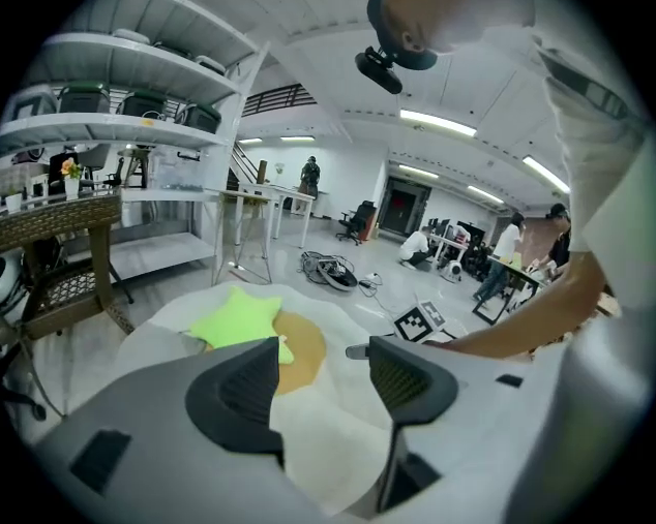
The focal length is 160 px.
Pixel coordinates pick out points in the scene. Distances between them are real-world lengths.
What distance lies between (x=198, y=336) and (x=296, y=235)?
112.48 inches

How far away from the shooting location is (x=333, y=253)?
8.353ft

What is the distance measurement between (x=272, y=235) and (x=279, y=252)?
0.727 meters

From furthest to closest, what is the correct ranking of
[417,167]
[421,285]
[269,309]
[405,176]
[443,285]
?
[405,176] → [417,167] → [443,285] → [421,285] → [269,309]

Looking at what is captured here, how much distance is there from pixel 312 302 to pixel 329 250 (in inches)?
75.96

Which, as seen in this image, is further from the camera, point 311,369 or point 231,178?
point 231,178

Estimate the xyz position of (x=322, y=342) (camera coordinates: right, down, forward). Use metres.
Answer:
(-0.022, 0.314, 0.565)

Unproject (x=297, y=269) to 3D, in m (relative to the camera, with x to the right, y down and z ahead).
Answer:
(-0.328, 0.078, 1.655)

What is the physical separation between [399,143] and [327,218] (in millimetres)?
3126

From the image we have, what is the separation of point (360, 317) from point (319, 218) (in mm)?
3814

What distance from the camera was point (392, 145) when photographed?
12.369ft

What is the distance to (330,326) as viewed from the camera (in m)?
0.653

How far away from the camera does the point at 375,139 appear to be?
3.721 m

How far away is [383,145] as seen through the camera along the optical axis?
3.776 metres

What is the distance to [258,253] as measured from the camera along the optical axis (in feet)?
5.814

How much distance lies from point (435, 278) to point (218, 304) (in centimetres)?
335.9

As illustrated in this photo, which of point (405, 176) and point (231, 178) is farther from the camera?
point (405, 176)

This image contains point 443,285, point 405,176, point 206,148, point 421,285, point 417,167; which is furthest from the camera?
point 405,176

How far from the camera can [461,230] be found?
288.2cm

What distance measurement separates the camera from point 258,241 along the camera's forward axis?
2.194 meters

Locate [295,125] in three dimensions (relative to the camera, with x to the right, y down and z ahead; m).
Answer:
(-1.011, -4.255, 3.868)

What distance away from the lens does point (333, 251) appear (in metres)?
2.657

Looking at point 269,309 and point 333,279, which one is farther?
point 333,279
